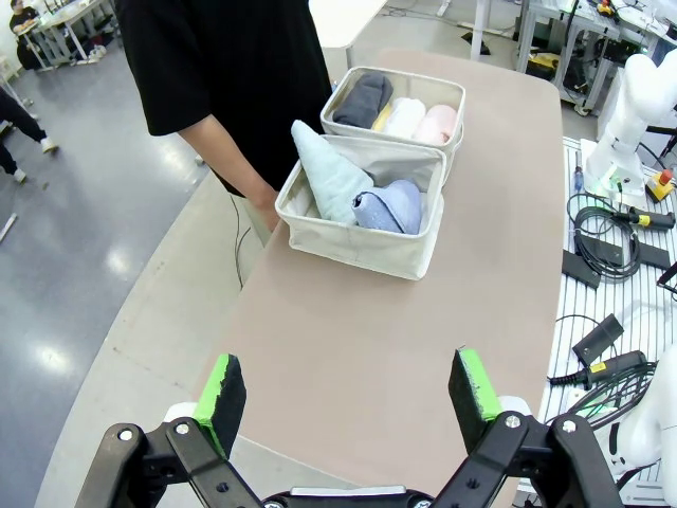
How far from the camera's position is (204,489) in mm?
78

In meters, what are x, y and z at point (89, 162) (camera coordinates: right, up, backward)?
(-1.870, 0.717, -2.394)

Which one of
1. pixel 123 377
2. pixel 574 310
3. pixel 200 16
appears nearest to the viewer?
pixel 200 16

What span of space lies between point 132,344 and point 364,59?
2.489 metres

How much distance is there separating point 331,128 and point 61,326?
192.4cm

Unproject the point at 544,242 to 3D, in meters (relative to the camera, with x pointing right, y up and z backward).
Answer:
(0.428, 0.031, -0.720)

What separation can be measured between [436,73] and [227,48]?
0.682 metres

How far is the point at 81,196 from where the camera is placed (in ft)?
7.272

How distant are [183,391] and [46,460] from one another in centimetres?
96.7

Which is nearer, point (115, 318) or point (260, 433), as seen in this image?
point (260, 433)

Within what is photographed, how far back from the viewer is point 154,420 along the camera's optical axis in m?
1.448

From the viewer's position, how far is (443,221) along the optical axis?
76.6cm

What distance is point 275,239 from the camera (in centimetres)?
78.2

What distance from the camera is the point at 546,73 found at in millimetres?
2173

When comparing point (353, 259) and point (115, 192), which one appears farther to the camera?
point (115, 192)

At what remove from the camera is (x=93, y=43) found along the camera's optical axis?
11.291 ft

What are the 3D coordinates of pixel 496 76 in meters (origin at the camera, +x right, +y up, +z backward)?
(0.483, 0.553, -1.013)

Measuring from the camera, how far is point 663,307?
74.4cm

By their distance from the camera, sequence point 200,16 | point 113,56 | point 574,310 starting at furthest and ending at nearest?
point 113,56 → point 574,310 → point 200,16

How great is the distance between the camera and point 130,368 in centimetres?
157.9

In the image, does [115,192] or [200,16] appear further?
[115,192]

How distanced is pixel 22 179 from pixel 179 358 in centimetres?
237.3

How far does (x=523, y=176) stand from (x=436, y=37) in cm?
262.9
